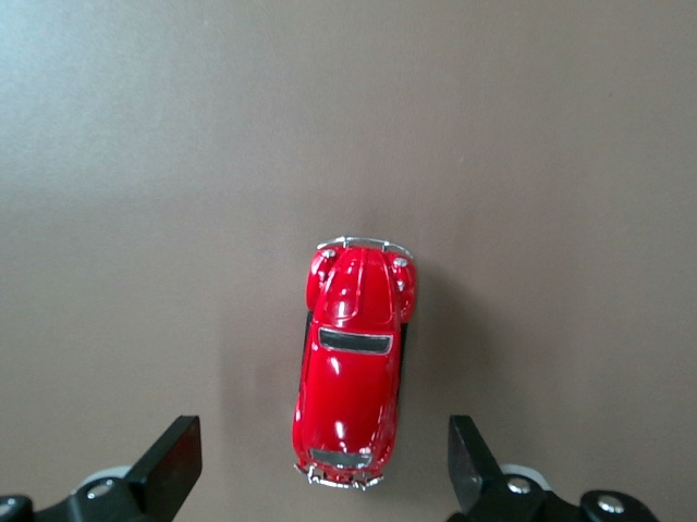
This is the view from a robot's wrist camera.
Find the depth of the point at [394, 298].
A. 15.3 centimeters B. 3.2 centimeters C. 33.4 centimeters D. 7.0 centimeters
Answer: A
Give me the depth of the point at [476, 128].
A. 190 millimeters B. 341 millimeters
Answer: A
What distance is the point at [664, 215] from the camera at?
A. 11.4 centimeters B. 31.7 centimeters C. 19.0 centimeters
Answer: C
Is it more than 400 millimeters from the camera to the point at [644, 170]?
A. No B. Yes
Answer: A
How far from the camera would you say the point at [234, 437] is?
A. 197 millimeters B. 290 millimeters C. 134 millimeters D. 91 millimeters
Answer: A
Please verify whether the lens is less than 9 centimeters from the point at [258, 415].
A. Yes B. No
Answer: B
